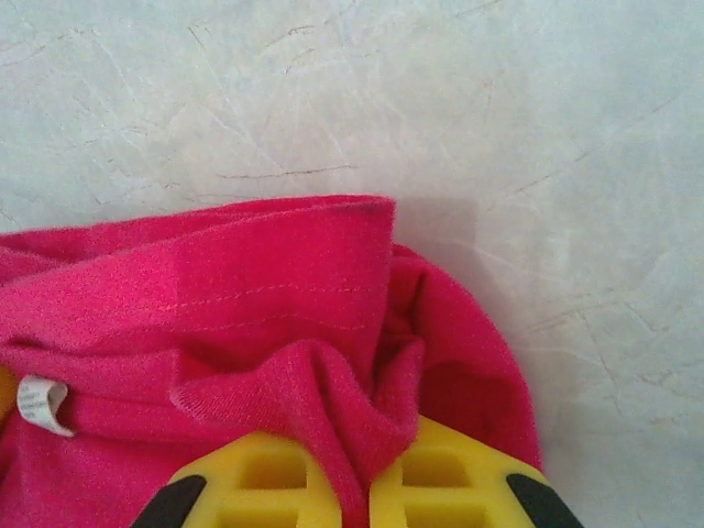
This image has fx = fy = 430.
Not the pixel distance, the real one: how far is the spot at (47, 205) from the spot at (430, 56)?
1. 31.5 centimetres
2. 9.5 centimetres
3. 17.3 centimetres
3
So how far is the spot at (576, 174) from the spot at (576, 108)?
1.2 centimetres.
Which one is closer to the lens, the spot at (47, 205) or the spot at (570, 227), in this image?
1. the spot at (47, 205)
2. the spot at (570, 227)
2
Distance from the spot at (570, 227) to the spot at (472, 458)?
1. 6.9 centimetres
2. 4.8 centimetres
2
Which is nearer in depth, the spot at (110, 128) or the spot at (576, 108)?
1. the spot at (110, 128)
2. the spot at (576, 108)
2
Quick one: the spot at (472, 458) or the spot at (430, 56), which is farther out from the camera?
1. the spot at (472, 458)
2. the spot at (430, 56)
2
